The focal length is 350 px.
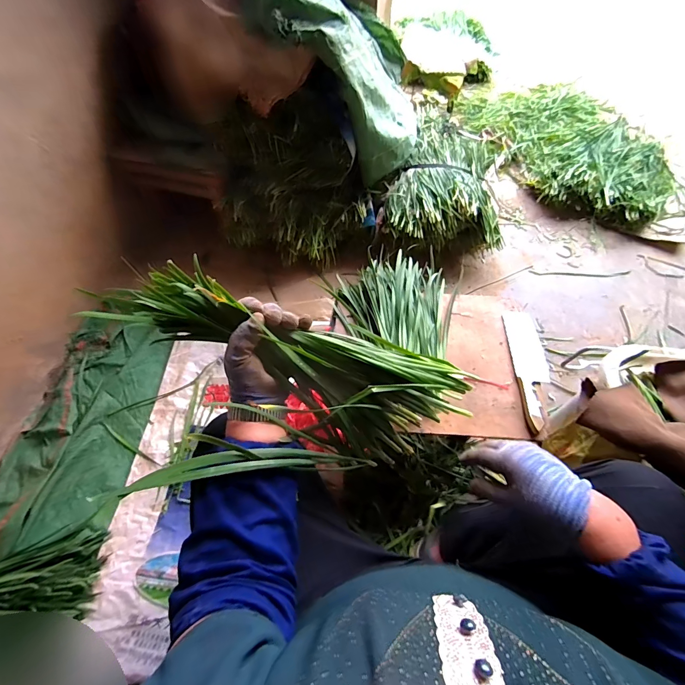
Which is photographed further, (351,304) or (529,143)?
(529,143)

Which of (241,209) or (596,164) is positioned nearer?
(241,209)

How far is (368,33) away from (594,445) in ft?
4.347

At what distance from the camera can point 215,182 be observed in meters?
1.057

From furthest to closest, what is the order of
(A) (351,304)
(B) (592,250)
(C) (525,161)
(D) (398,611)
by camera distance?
1. (C) (525,161)
2. (B) (592,250)
3. (A) (351,304)
4. (D) (398,611)

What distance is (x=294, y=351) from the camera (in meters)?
0.406

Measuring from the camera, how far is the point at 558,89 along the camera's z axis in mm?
1724

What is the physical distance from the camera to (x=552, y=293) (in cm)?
121.3

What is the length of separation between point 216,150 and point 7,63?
1.473 ft

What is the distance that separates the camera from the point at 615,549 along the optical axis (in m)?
0.357

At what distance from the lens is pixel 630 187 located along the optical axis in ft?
4.240

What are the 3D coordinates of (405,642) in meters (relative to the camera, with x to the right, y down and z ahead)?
(0.045, 0.216, 0.253)

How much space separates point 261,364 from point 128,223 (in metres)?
1.032

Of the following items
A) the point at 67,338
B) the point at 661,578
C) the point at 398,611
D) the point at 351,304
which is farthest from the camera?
the point at 67,338

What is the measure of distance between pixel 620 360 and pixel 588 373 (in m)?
0.372

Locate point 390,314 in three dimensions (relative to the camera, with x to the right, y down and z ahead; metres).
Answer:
(0.109, -0.063, 0.793)

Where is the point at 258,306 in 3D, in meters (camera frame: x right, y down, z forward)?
(-0.096, -0.041, 0.401)

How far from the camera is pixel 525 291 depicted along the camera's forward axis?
119.5 cm

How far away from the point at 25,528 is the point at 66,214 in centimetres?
81.2

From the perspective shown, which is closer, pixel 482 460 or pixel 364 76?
pixel 482 460

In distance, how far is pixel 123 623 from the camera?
741 millimetres

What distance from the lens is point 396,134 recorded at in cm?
104.5

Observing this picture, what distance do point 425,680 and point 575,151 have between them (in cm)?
175.5
